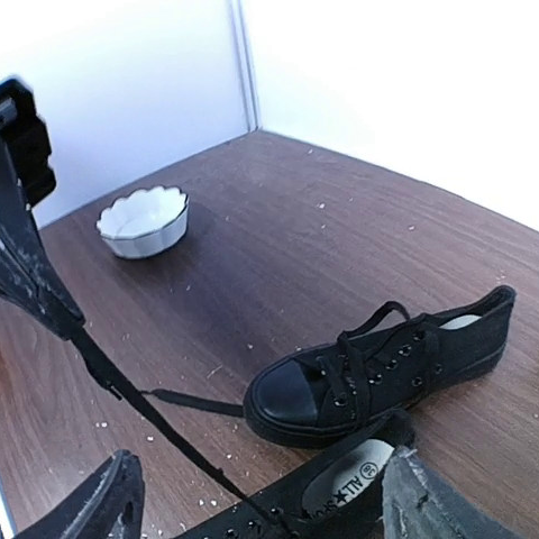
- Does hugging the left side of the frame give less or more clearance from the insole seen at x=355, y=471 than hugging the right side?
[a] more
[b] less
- [a] more
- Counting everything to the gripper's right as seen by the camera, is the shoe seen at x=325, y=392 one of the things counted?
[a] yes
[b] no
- [a] yes
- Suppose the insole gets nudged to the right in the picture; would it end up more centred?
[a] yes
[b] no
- [b] no
